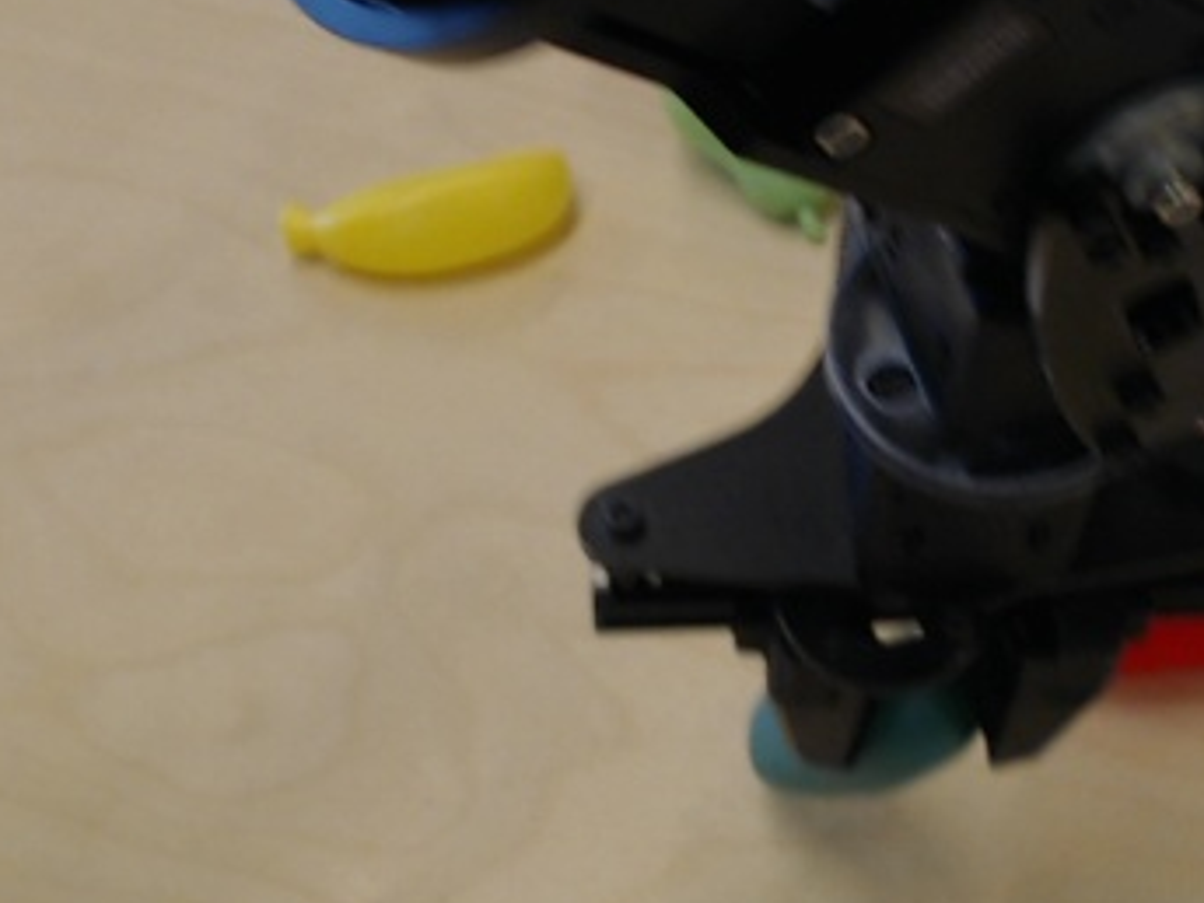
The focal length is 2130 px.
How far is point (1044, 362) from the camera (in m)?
0.233
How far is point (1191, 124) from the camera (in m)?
0.190
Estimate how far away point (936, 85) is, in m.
0.175
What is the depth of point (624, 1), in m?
0.162
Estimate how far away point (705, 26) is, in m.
0.168
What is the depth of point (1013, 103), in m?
0.180
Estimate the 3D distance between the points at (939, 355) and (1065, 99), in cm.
6.4
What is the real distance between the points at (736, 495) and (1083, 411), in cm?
7.7
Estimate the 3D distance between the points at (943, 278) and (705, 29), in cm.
7.2
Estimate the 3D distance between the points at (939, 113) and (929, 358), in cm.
7.1
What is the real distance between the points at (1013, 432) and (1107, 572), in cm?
5.4
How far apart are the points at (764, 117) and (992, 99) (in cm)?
1.9
